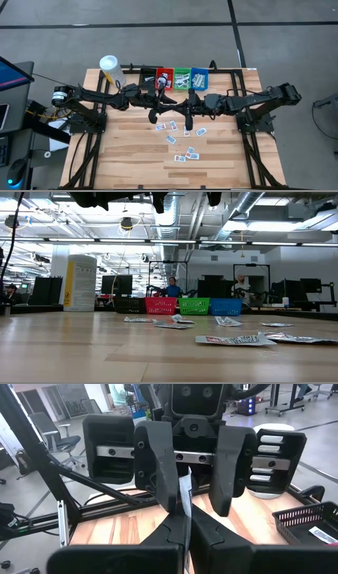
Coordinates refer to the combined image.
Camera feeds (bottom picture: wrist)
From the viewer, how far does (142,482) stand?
15.0cm

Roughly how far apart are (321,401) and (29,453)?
5.961 meters

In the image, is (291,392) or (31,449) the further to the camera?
(291,392)

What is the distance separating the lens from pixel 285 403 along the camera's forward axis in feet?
13.857

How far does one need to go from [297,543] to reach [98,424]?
0.433m

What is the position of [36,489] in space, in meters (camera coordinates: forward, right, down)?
(2.933, -2.287, 0.171)

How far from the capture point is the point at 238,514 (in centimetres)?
51.8

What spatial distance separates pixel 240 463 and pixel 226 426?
0.105 ft

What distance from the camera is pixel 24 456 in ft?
11.490

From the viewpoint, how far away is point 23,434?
0.471m

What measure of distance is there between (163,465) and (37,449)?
0.547 meters

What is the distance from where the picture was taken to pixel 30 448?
487 millimetres

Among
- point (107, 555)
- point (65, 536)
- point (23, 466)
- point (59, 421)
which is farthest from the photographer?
point (59, 421)

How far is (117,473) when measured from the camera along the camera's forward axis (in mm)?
173

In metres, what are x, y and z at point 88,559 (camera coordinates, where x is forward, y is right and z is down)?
(0.036, -0.017, 0.017)

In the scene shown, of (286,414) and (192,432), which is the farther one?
(286,414)

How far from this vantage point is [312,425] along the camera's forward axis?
123.17 inches
